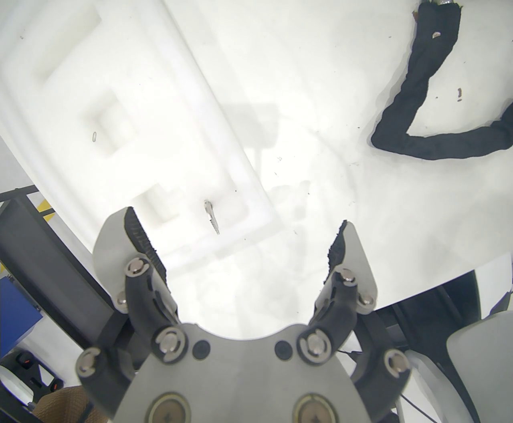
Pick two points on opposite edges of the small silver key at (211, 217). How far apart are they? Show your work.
Physical size ≈ 3.4 cm
Endpoints: (206, 199), (215, 231)
Apparent size = sqrt((215 - 206)^2 + (231 - 199)^2) = 33 px
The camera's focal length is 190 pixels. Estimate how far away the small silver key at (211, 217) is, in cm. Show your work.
Depth = focal length * physical size / apparent size = 190 * 3.4 / 33 = 19.6 cm
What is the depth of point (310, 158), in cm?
19.8
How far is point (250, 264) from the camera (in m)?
0.251
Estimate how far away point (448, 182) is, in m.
0.189
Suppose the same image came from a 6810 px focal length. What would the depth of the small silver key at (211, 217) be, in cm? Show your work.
Depth = focal length * physical size / apparent size = 6810 * 3.4 / 33 = 701.6 cm
